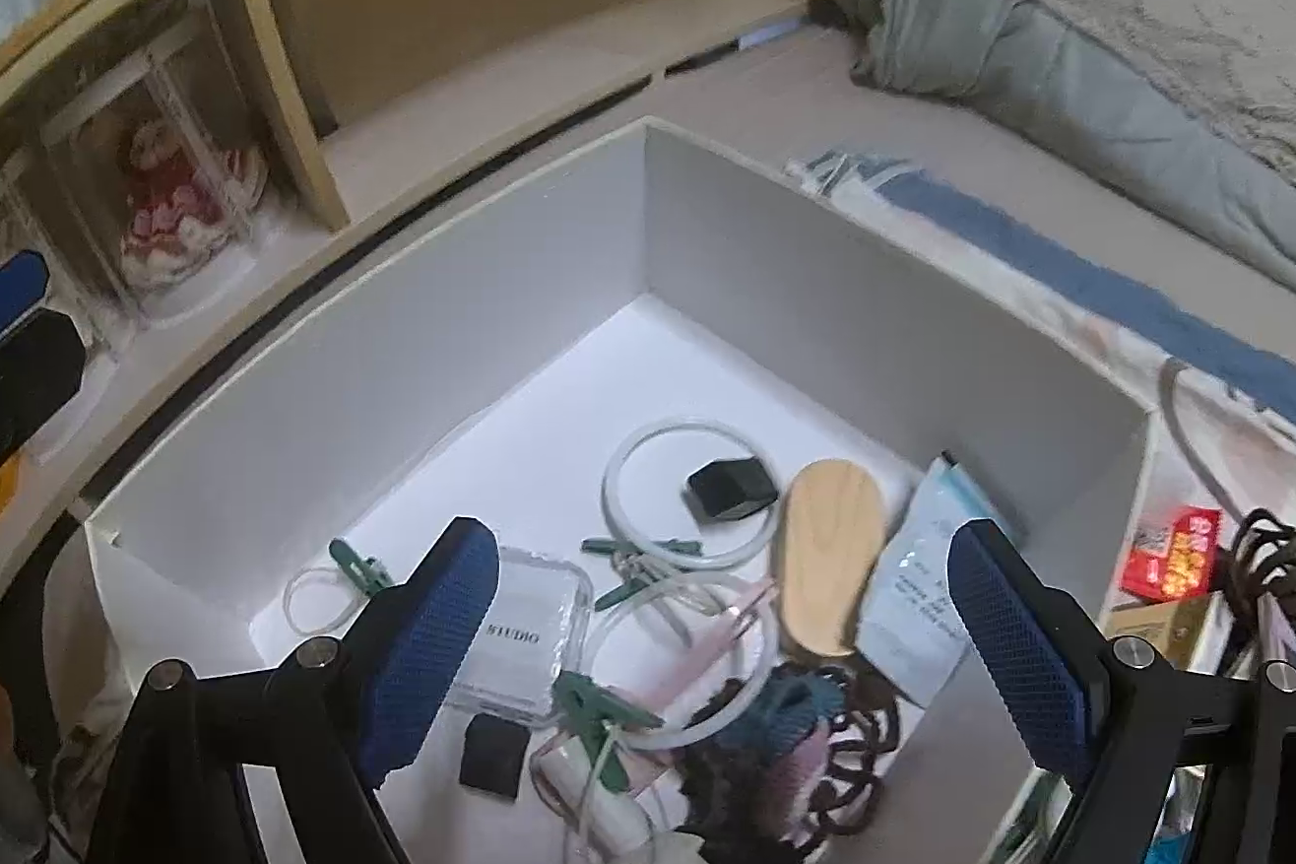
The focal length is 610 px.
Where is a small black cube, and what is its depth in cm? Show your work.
Position in the image: (728, 486)
Edges: (698, 505), (767, 471)
Apparent size = √((767 - 698)² + (505 - 471)²) = 77 px
Physical size ≈ 3.5 cm
Distance from the camera = focal length × physical size / apparent size = 610 × 3.5 / 77 = 27.7 cm
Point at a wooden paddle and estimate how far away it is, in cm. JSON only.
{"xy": [830, 554], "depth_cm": 24.1}
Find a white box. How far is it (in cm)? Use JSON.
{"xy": [879, 285], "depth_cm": 24.5}
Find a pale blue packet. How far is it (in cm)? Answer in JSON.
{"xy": [930, 599], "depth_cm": 23.2}
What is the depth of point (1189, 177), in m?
0.45
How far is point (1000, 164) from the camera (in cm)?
51.4
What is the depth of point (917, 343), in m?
0.25
